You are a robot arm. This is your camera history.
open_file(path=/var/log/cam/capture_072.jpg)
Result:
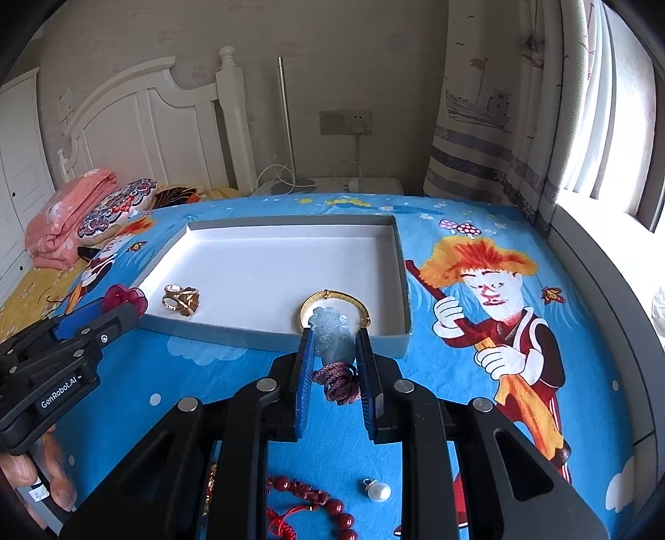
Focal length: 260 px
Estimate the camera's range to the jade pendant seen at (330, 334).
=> That's 4.7 in.
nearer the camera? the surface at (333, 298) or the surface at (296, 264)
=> The closer one is the surface at (333, 298).
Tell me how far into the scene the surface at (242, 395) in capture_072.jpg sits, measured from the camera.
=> It's 2.6 in away.
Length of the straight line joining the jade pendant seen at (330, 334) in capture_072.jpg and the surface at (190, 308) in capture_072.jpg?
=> They're about 6.8 in apart.
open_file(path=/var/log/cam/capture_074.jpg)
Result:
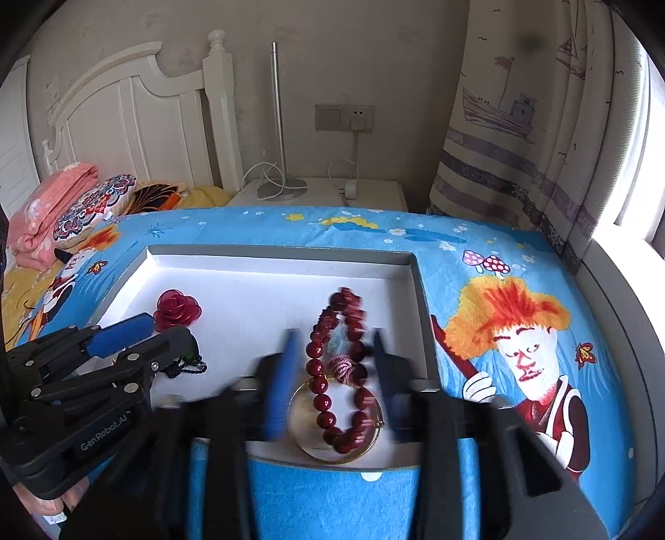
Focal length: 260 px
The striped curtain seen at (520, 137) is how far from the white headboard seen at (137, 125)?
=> I'd say 47.8 in.
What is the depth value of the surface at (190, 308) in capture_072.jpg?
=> It's 8.7 in away.
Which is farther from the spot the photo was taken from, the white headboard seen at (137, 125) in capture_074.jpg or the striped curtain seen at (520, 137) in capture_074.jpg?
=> The white headboard lies farther out.
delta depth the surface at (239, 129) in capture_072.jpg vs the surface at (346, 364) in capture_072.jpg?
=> My estimate is 25.2 in.
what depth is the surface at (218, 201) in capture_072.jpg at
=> 17.2 in, roughly.
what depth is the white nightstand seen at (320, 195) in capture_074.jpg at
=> Approximately 27.6 in.
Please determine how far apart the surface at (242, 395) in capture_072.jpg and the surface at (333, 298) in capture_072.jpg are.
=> Just about 6.9 in.
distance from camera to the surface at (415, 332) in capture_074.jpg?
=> Roughly 7.2 in.
